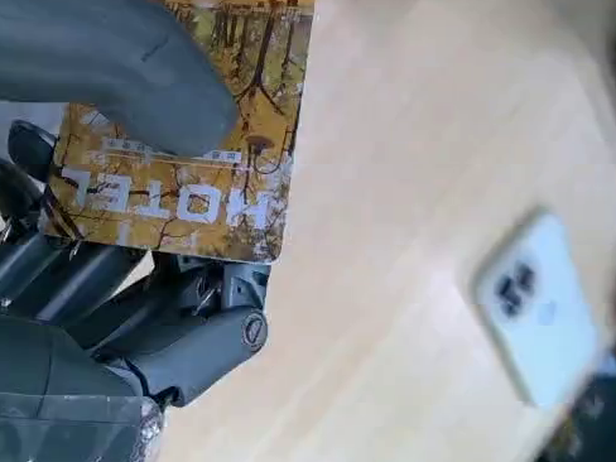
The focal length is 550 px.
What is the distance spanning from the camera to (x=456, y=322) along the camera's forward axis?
401 millimetres

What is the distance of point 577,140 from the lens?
1.376 feet

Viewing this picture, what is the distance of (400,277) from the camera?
1.163 ft

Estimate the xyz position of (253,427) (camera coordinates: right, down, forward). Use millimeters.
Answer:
(-33, 113, 317)

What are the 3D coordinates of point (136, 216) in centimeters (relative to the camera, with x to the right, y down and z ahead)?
(-3.7, -0.3, 11.5)

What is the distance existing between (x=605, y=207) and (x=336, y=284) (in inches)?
10.37

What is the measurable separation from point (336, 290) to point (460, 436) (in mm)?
196

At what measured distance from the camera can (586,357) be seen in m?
0.495

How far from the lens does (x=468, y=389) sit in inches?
17.05

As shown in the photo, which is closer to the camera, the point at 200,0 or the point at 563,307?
the point at 200,0

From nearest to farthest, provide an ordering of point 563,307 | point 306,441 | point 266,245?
1. point 266,245
2. point 306,441
3. point 563,307

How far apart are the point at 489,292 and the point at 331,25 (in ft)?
0.706

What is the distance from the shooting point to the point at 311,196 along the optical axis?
0.959ft

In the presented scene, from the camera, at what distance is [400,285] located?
35.7 cm

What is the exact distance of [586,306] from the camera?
46.9 cm

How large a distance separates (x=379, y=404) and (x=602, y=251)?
0.787 feet

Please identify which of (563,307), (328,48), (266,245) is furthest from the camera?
(563,307)

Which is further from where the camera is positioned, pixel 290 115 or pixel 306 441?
pixel 306 441

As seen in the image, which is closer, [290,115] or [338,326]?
[290,115]

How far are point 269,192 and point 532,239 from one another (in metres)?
0.321

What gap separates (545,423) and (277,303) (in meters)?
0.331

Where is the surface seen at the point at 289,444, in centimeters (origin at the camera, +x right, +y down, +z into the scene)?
(-1.3, 13.0, 33.9)

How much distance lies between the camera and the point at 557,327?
451mm
